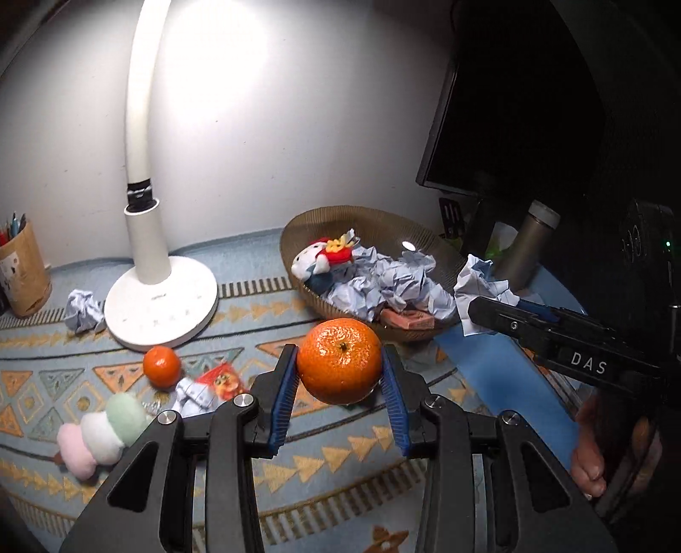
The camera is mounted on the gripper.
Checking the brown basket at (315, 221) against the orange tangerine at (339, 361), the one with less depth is the orange tangerine.
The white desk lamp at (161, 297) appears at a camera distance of 262 mm.
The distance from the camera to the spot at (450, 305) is 297 mm.
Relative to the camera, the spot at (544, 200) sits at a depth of 386 mm.
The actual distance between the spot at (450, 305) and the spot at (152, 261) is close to 369 mm.
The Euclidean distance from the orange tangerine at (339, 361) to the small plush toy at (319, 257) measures 170 mm.
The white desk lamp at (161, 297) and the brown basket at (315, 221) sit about 250 mm from each other.
